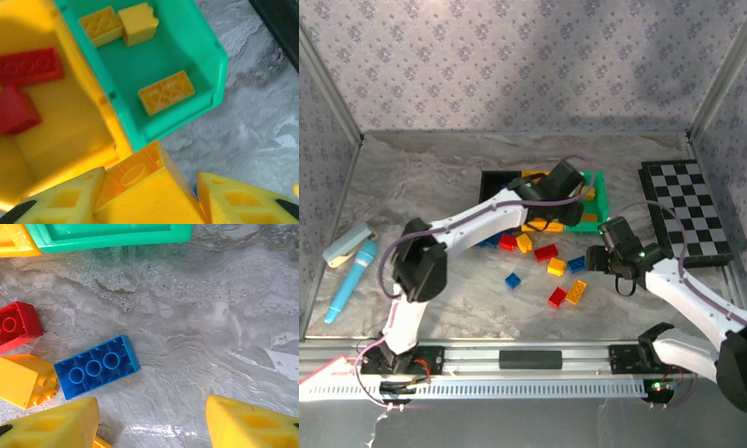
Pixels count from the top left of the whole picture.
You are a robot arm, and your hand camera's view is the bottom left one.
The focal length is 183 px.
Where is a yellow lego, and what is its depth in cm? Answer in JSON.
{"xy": [23, 379], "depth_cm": 14.4}
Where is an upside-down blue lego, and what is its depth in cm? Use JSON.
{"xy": [95, 366], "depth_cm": 15.3}
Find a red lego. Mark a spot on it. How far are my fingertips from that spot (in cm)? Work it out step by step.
Where the fingertips would meet: pixel (152, 405), depth ≈ 9.3 cm
Red lego: pixel (16, 325), depth ≈ 15.6 cm
Forward = object depth - fingertip depth = 15.6 - 9.3 = 6.3 cm
Right of the fingertips ≈ -11.7 cm
Down from the fingertips ≈ -4.5 cm
Total distance = √(forward² + right² + down²) = √(6.3² + (-11.7)² + (-4.5)²) = 14.0 cm
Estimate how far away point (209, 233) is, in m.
0.158
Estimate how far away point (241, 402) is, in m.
0.080
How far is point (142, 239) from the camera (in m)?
0.135
